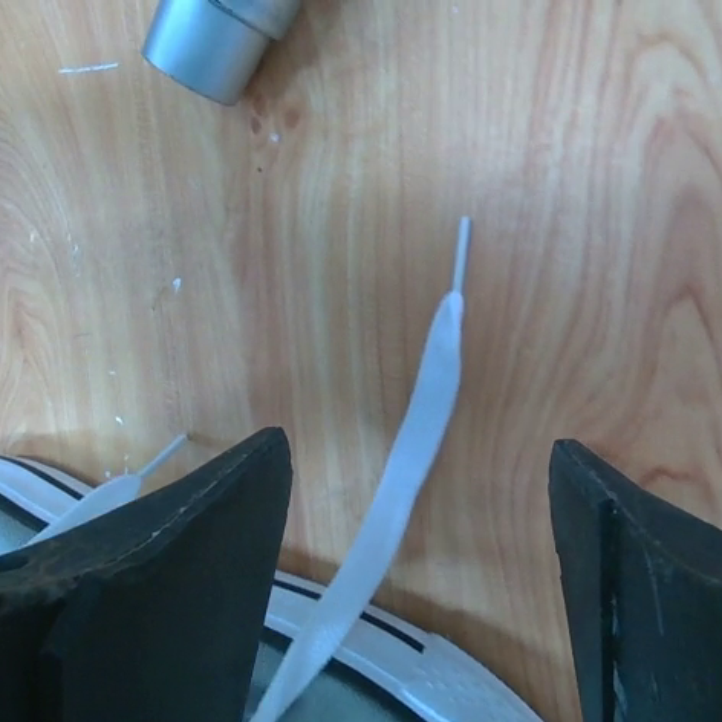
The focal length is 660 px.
In this wrist-cam shot, is the metal cylinder on the left or the right side of the fingers?
(A) left
(B) right
Answer:
(A) left
Project the fingertip-to-metal cylinder vector onto the approach axis: how long is it?
(A) 26 inches
(B) 6 inches
(C) 3 inches
(D) 13 inches
Answer:
(C) 3 inches
